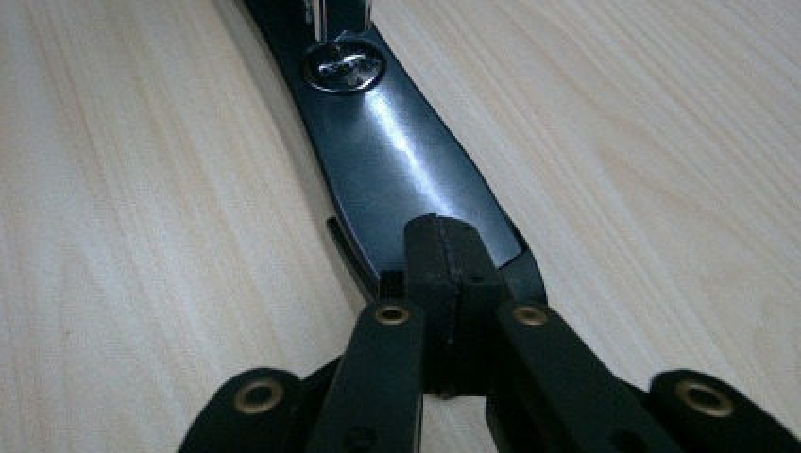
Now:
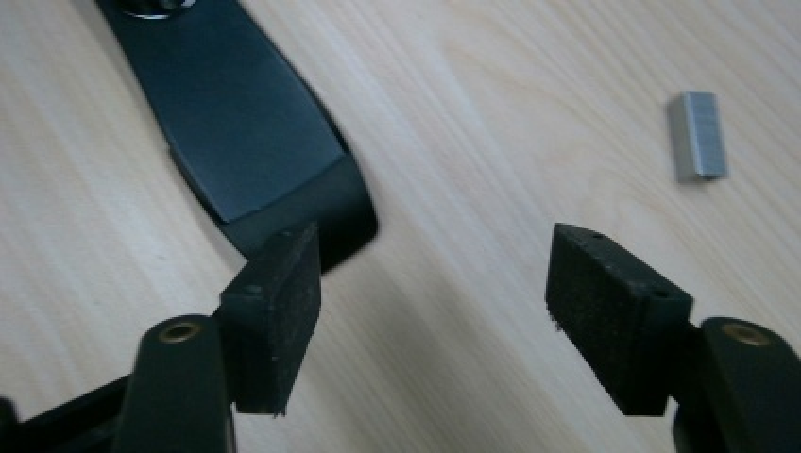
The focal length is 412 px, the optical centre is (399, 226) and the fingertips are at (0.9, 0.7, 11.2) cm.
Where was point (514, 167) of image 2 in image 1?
[679, 284]
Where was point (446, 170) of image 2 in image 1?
[609, 278]
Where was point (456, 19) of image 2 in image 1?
[609, 127]
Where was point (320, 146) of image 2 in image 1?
[499, 240]
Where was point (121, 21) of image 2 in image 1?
[303, 90]
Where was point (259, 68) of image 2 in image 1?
[436, 152]
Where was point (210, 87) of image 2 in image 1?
[386, 163]
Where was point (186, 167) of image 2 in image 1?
[352, 236]
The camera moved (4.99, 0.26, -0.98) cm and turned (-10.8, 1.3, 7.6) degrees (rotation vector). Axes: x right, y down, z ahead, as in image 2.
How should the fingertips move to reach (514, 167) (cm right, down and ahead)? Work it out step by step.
Same point in image 1: (679, 284)
Lens distortion: small
Without the rotation = (679, 284) rotated by (10.8, -1.3, -7.6) degrees = (665, 170)
Parallax in x = 665 − 514 = 151 px
Pixels from centre = 665 − 399 = 266 px
Depth = (focal length × move right − pixels from centre × move ahead) ÷ parallax = (412 × 4.99 − 266 × (-0.98)) ÷ 151 = (2055.88 − (-260.68)) ÷ 151 = 2316.56 ÷ 151 = 15.3 cm
Right of the camera = (x − centre x) × depth ÷ focal length = (514 − 399) × 15.3 ÷ 412 = 4.3 cm
Down from the camera = (y − centre y) × depth ÷ focal length = (167 − 226) × 15.3 ÷ 412 = -2.2 cm
From the fingertips = (right, down, depth) − fingertips = (4.3, -2.2, 15.3) − (0.9, 0.7, 11.2) = (3.4, -2.9, 4.1) cm
Would the fingertips close on that exact spot? no
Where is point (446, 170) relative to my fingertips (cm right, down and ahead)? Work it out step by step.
Same point in image 1: (609, 278)
Lens distortion: small
Without the rotation = (609, 278) rotated by (10.8, -1.3, -7.6) degrees = (597, 173)
Parallax in x = 597 − 446 = 151 px
Pixels from centre = 597 − 399 = 198 px
Depth = (focal length × move right − pixels from centre × move ahead) ÷ parallax = (412 × 4.99 − 198 × (-0.98)) ÷ 151 = (2055.88 − (-194.04)) ÷ 151 = 2249.92 ÷ 151 = 14.9 cm
Right of the camera = (x − centre x) × depth ÷ focal length = (446 − 399) × 14.9 ÷ 412 = 1.7 cm
Down from the camera = (y − centre y) × depth ÷ focal length = (170 − 226) × 14.9 ÷ 412 = -2.0 cm
From the fingertips = (right, down, depth) − fingertips = (1.7, -2.0, 14.9) − (0.9, 0.7, 11.2) = (0.8, -2.7, 3.7) cm
Would the fingertips close on that exact spot? no
